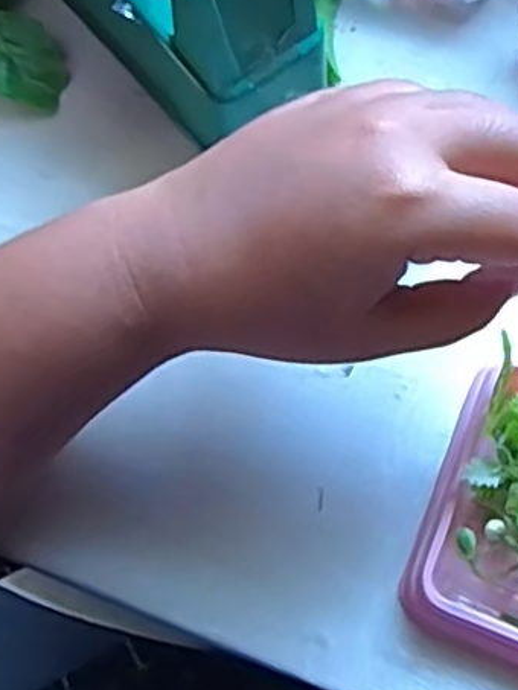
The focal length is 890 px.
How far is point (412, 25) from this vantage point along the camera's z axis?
37.8 cm

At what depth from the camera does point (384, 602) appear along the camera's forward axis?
30.8 cm

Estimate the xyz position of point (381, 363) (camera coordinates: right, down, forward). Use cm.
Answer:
(4.6, 0.6, 33.2)

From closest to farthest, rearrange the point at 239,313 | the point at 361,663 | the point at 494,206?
the point at 494,206 < the point at 239,313 < the point at 361,663

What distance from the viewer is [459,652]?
0.990ft

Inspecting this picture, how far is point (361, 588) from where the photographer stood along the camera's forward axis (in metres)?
0.311

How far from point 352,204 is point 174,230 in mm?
53

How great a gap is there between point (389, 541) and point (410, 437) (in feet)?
0.118

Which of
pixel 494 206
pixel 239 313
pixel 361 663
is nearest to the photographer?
pixel 494 206

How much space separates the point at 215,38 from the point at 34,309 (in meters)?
0.112

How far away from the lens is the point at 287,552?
12.56 inches

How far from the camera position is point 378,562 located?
0.312 metres

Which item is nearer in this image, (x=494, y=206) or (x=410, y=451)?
(x=494, y=206)

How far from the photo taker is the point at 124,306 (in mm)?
254

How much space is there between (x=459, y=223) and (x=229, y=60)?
12.3 cm

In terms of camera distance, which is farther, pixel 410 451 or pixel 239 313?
pixel 410 451

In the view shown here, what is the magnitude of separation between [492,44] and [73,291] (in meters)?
0.221

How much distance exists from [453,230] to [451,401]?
0.112 m

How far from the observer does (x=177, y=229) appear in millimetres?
250

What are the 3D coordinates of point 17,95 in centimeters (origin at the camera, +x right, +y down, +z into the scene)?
(-10.1, -10.5, 37.2)

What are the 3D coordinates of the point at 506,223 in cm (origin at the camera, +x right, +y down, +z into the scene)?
(6.5, -3.2, 22.7)

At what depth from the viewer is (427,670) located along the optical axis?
30.1 centimetres
